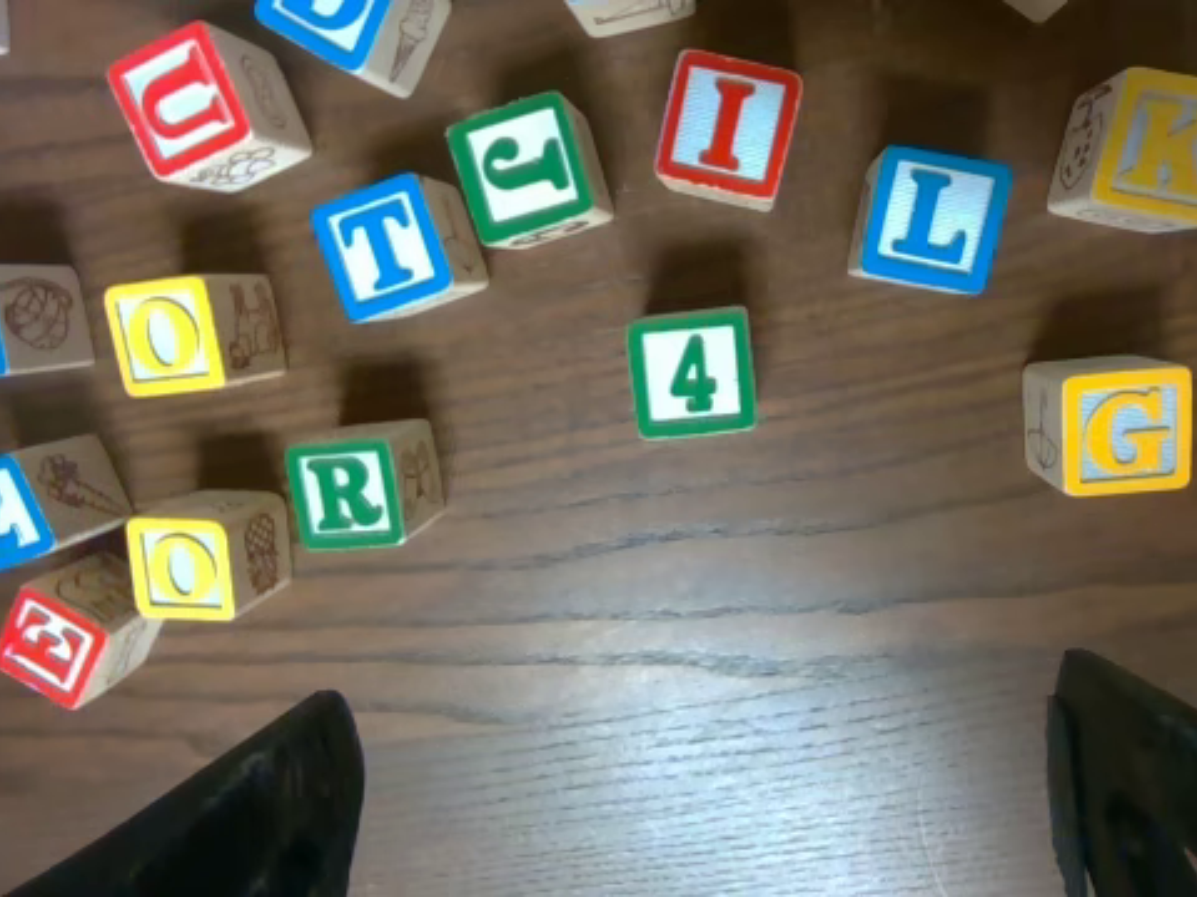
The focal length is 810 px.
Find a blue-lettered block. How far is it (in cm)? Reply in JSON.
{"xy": [928, 225], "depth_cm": 18.9}
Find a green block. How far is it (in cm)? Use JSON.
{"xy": [692, 360], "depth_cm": 20.1}
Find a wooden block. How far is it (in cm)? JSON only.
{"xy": [1105, 402], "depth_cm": 19.3}
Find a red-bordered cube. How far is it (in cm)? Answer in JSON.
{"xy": [734, 98], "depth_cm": 18.8}
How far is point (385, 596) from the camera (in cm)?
25.5
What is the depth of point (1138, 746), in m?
0.08
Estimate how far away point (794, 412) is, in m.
0.23
